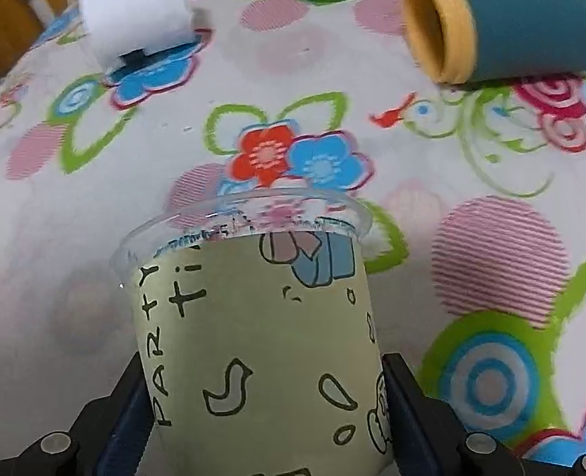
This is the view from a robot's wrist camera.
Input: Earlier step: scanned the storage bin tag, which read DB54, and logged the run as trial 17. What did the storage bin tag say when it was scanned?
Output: The storage bin tag read DB54.
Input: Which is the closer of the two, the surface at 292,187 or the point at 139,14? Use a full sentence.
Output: Measured from the camera, the closer of the surface at 292,187 and the point at 139,14 is the surface at 292,187.
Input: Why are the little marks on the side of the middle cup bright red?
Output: They're actually black.
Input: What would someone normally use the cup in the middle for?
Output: It is normally used for holding a drink.
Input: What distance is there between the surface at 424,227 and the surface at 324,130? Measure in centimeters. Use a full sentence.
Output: The surface at 424,227 and the surface at 324,130 are 7.1 cm apart.
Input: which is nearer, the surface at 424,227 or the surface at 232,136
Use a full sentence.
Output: Out of the surface at 424,227 and the surface at 232,136, closest to the camera is the surface at 424,227.
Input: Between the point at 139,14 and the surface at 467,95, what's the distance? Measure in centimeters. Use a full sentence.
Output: The distance of the point at 139,14 from the surface at 467,95 is about 20.3 cm.
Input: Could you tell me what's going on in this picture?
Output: A pale yellow-green cup with small dark marks stands in front of the camera, with dark gripper parts at the bottom edge. Beneath it is a white surface printed with colourful flowers, circles and striped shapes. Parts of a white object and a teal object with a tan rim show along the top.
